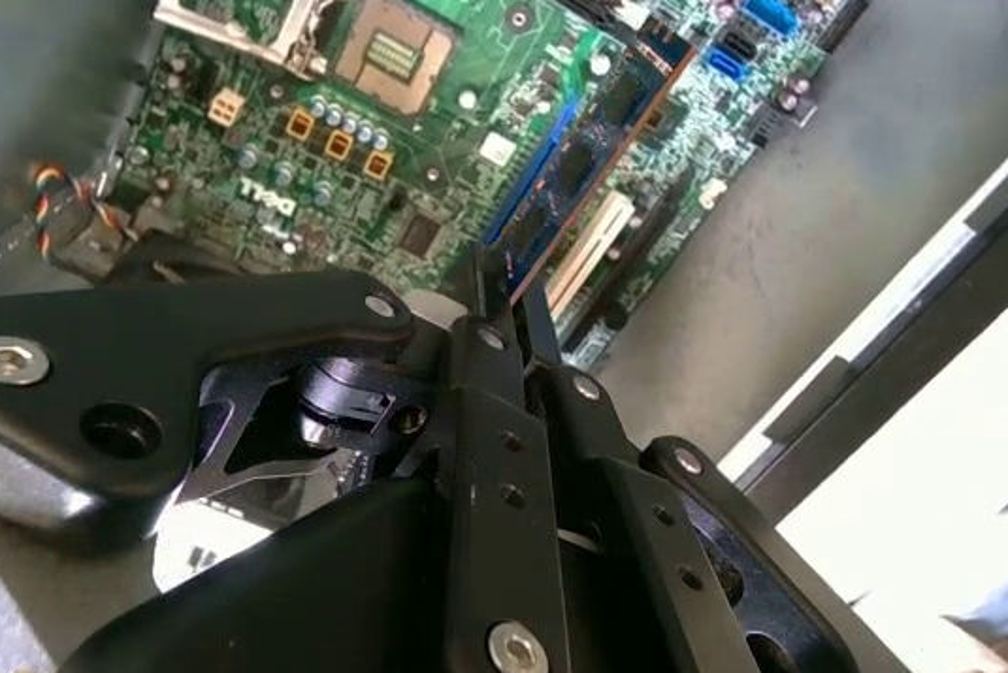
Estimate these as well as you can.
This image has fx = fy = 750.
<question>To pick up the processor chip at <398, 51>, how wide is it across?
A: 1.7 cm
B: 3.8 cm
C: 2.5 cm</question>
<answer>B: 3.8 cm</answer>
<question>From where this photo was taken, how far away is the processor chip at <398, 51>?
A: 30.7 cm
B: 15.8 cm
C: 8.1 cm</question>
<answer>A: 30.7 cm</answer>
